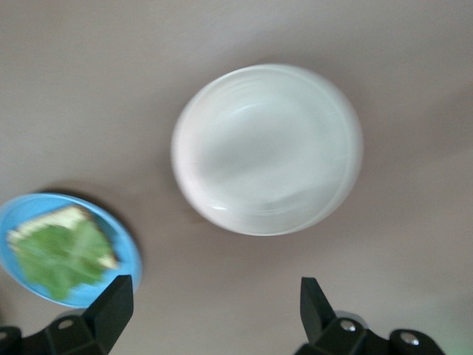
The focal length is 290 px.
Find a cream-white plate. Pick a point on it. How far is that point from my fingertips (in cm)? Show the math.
Where the fingertips would meet: pixel (219, 282), depth ≈ 16.4 cm
Cream-white plate: pixel (267, 149), depth ≈ 33.3 cm
Ahead = object depth - fingertip depth = 33.3 - 16.4 = 16.9 cm
Right of the fingertips ≈ 4.4 cm
Down from the fingertips ≈ -9.3 cm
Distance = √(ahead² + right² + down²) = √(16.9² + 4.4² + (-9.3)²) = 19.8 cm
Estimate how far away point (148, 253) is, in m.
0.42
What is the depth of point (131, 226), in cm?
39.7
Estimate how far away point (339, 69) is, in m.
0.30
